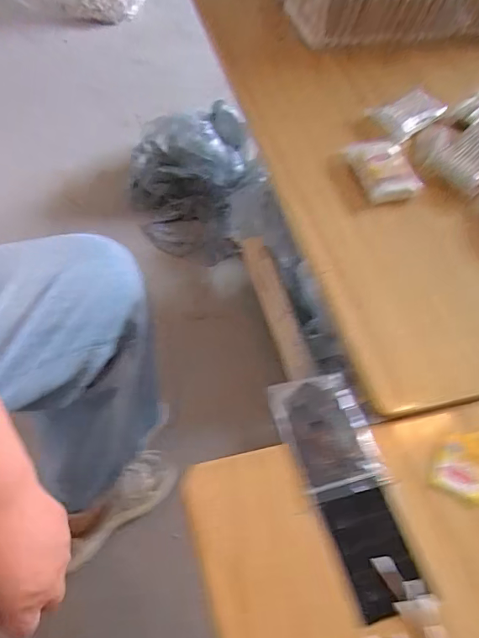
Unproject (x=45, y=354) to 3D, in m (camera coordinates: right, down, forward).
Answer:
(-0.185, 0.034, 0.451)

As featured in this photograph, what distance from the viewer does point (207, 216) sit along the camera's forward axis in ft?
4.086

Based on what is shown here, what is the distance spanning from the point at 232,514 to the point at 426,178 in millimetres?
429

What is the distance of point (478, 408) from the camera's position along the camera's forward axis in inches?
16.54

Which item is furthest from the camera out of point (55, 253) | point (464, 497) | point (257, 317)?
point (257, 317)

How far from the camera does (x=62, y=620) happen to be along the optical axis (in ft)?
2.447

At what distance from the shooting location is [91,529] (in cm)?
70.7

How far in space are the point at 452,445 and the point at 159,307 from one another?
77.5 cm

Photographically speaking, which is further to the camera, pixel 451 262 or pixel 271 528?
pixel 451 262

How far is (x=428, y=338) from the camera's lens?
0.547 meters

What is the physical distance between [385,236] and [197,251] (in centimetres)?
67.4

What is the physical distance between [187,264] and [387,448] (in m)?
0.839

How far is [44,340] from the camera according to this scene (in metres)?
0.445

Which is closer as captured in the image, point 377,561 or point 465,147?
point 377,561

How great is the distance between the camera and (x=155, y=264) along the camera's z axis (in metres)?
1.140

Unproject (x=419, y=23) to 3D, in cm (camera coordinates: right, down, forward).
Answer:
(25.8, -42.4, 71.5)

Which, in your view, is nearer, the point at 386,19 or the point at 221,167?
the point at 386,19

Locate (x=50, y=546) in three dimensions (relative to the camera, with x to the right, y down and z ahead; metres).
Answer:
(-0.131, 0.158, 0.322)

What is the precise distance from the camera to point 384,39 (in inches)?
28.17

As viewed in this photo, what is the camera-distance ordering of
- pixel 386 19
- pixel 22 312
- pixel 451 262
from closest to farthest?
pixel 22 312 < pixel 451 262 < pixel 386 19

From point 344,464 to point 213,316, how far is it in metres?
0.713

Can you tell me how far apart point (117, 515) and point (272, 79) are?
734mm

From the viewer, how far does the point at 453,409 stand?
1.372 ft
